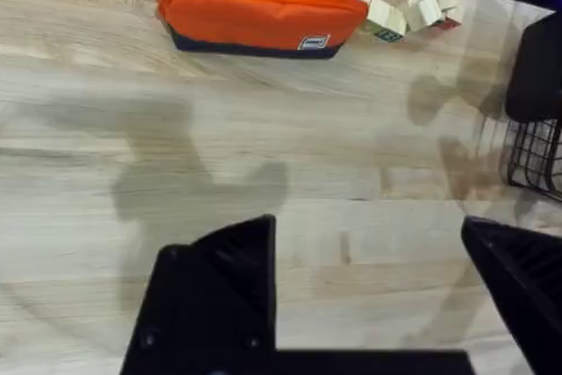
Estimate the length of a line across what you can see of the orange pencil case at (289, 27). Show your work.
Physical span ≈ 21.2 cm
Opposite edges: (169, 27), (357, 27)
Apparent span = 357 - 169 = 188 px
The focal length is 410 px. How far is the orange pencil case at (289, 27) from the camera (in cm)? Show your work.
Depth = focal length * physical span / apparent span = 410 * 21.2 / 188 = 46.2 cm
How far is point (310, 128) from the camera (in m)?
0.541
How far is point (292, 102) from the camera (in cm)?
52.9
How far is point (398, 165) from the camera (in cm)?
59.6
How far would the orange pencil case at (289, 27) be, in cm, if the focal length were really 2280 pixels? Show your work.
Depth = focal length * physical span / apparent span = 2280 * 21.2 / 188 = 257.1 cm
